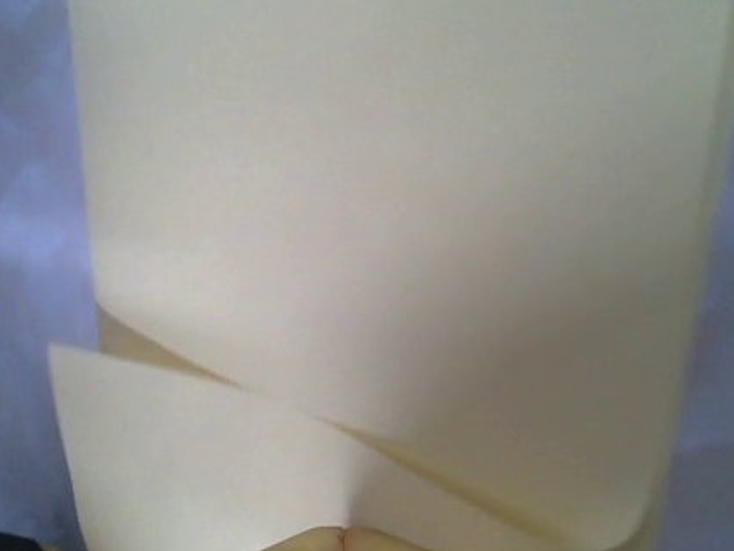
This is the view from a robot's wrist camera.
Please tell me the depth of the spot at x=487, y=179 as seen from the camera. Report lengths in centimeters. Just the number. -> 7.2
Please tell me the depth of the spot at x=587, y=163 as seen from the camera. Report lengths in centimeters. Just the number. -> 6.5
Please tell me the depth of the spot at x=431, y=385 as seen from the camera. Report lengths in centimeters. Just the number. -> 8.1
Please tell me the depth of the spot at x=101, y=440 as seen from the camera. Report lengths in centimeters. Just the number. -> 13.3
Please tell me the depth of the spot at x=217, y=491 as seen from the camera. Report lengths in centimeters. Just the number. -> 11.0
